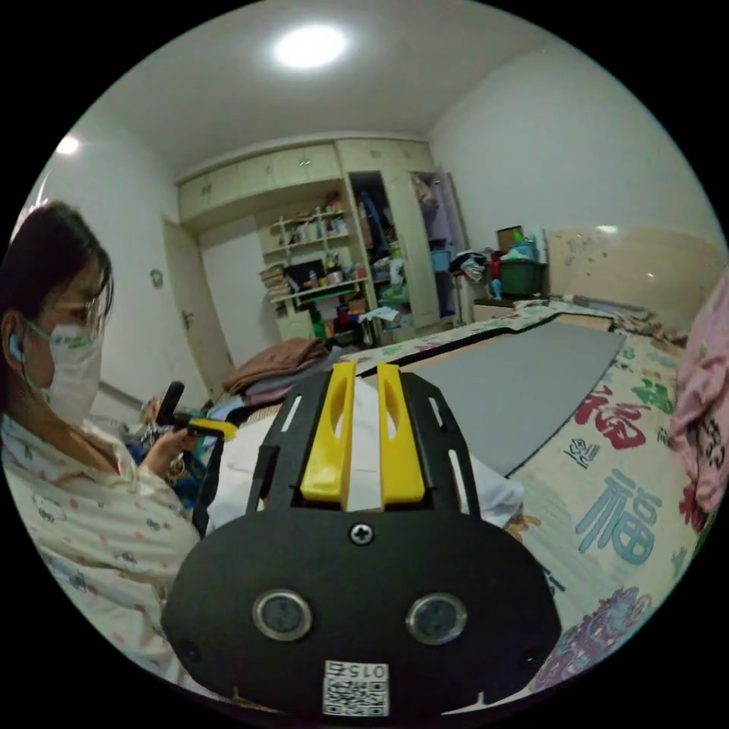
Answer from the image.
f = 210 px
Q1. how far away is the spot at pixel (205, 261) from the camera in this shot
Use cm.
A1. 345.3 cm

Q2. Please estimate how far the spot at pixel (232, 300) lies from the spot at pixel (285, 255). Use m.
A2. 1.430 m

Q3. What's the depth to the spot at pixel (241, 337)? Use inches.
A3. 158.8 in

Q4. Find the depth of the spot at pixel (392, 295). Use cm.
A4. 393.1 cm

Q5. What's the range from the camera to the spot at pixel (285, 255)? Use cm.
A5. 385.5 cm

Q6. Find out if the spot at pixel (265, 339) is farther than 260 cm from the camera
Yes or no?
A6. yes

